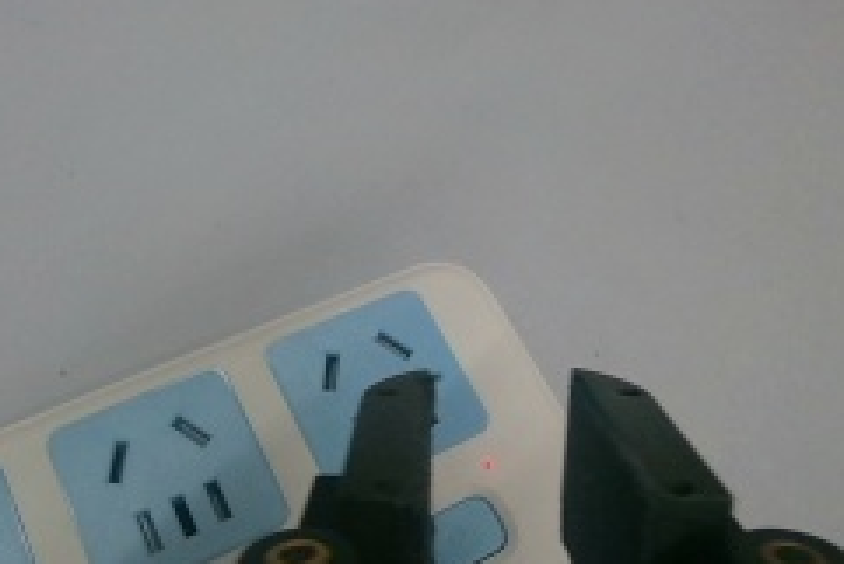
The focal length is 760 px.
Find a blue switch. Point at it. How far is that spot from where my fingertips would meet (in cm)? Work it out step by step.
Where the fingertips would meet: pixel (495, 436), depth ≈ 11.4 cm
Blue switch: pixel (471, 537), depth ≈ 14.2 cm
Forward = object depth − fingertip depth = 14.2 − 11.4 = 2.8 cm
Right of the fingertips ≈ -0.2 cm
Down from the fingertips ≈ 2.1 cm
Straight-line distance = √(forward² + right² + down²) = √(2.8² + (-0.2)² + 2.1²) = 3.5 cm
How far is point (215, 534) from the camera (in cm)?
13.5
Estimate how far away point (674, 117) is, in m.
0.23
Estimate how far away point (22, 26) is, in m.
0.21
